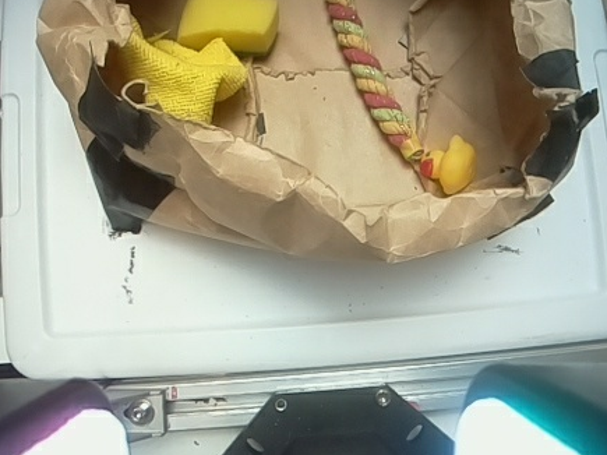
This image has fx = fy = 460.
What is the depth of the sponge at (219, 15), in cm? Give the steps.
Physical size ≈ 5.9 cm
Opposite edges: (184, 7), (277, 30)
Size in pixels = √((277 - 184)² + (30 - 7)²) = 96 px
Distance from the camera = focal length × physical size / size in pixels = 460 × 5.9 / 96 = 28.3 cm
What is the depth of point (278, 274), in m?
0.29
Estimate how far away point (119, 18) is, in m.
0.21
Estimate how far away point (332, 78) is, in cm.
29.8
